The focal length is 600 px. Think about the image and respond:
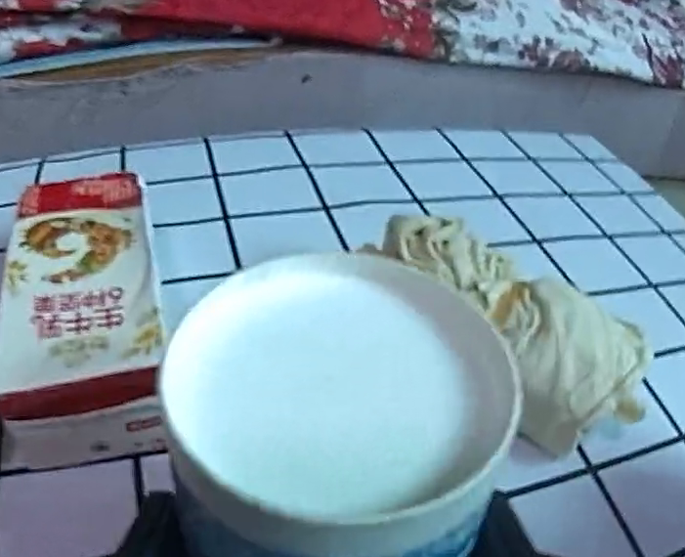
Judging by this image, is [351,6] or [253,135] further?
[351,6]

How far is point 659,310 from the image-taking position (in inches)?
9.43

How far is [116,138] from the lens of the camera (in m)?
0.346

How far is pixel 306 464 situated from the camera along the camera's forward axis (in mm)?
76

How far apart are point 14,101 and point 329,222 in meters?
0.218

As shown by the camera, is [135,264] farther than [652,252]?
No

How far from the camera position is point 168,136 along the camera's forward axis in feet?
1.170

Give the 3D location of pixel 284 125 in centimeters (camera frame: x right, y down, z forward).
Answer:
(-3.6, -9.9, 37.8)

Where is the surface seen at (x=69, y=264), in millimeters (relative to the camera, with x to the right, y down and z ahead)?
(-86, -6, 176)

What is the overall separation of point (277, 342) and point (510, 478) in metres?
0.110

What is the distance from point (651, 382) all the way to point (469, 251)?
91 mm

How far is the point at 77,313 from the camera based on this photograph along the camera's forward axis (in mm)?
158

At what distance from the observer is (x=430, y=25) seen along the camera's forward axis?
0.377 metres

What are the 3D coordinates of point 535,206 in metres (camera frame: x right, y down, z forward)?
(0.098, -0.038, 0.294)

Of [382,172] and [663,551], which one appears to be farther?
[382,172]

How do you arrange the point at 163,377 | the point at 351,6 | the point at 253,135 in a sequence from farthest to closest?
the point at 351,6 → the point at 253,135 → the point at 163,377

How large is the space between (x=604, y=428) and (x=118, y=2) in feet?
1.118

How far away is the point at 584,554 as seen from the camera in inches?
5.84

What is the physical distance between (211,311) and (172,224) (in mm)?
171

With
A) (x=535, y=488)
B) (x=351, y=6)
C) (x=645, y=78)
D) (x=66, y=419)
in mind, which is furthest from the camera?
(x=645, y=78)

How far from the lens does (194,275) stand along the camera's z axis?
0.226 meters

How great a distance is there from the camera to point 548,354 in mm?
167

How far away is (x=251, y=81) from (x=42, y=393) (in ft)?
0.884
